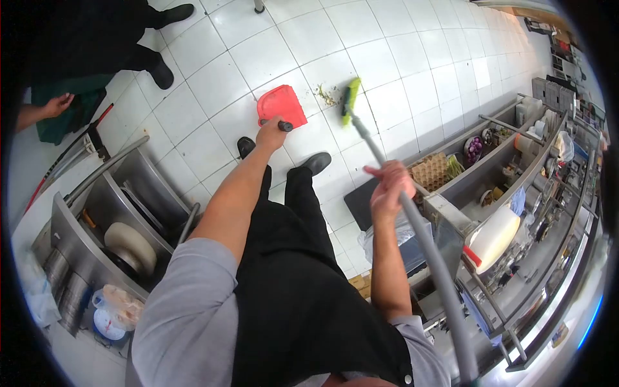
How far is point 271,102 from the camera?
100.7cm

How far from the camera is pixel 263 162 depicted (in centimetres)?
48.8

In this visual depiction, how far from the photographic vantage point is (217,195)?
341mm

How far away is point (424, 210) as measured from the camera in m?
0.928

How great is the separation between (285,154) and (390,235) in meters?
0.967

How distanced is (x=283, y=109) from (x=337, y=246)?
1208 mm

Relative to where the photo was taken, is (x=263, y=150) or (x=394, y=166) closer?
(x=394, y=166)

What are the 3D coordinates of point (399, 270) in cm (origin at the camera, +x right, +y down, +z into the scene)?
(19.1, 16.6, 38.7)

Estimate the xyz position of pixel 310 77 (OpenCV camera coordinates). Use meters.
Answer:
(-0.013, -0.678, 0.999)

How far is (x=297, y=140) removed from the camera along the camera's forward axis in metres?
1.212

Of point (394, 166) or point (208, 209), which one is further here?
point (394, 166)

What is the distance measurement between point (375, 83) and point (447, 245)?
105.9 centimetres

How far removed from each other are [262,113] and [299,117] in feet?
0.746

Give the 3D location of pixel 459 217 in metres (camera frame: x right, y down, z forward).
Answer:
(0.658, 0.099, 0.706)

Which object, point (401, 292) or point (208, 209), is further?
point (401, 292)

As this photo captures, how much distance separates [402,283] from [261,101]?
3.371 feet

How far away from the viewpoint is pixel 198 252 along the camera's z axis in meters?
0.219

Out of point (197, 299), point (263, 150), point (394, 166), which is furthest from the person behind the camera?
point (263, 150)

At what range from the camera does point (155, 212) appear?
1013 millimetres

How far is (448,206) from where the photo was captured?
812 millimetres

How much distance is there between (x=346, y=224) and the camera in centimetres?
159.4

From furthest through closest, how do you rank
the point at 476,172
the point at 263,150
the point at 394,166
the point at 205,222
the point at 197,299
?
the point at 476,172, the point at 263,150, the point at 394,166, the point at 205,222, the point at 197,299

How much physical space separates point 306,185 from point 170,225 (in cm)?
93.0
